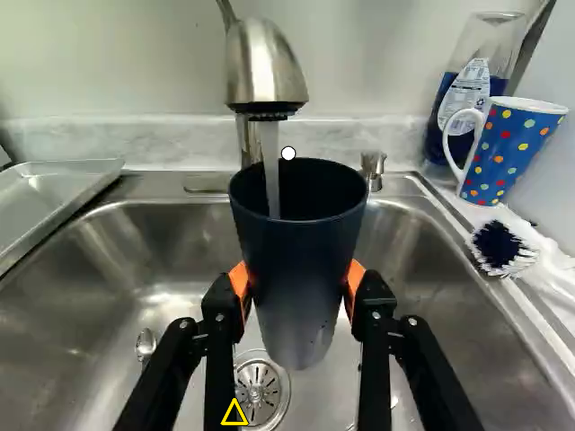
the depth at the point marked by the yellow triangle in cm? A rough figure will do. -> 8 centimeters
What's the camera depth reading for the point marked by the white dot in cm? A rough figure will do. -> 41 centimeters
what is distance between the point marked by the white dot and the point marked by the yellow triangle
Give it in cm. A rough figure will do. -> 39 centimeters
